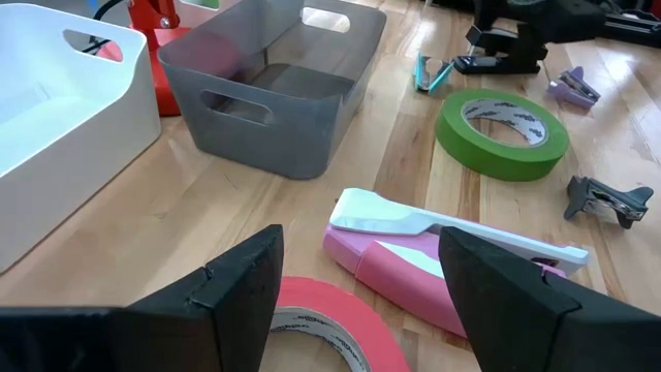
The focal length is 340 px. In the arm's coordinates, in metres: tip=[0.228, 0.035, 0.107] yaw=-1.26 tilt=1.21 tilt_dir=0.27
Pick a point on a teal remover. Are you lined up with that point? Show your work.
Teal remover: pixel (429, 71)
Where the gripper would land if lowered straight down: below the image
Error right in the image ≈ 0.124 m
Error up in the image ≈ 0.361 m
Image right, in the arm's axes = (cos(yaw), sin(yaw)) = (cos(-1.26), sin(-1.26)) = (0.306, -0.952)
Image up, in the arm's axes = (-sin(yaw), cos(yaw)) = (0.952, 0.306)
Move = error right × image right + error up × image up = 0.124 × (0.306, -0.952) + 0.361 × (0.952, 0.306) = (0.382, -0.008) m
Target = tip + move = (0.228, 0.035) + (0.382, -0.008) = (0.610, 0.027) m
Distance to move = √(0.382² + (-0.008)²) = 0.382 m
Lined up (within 0.02 m)? 0.382 ≥ 0.02, so no
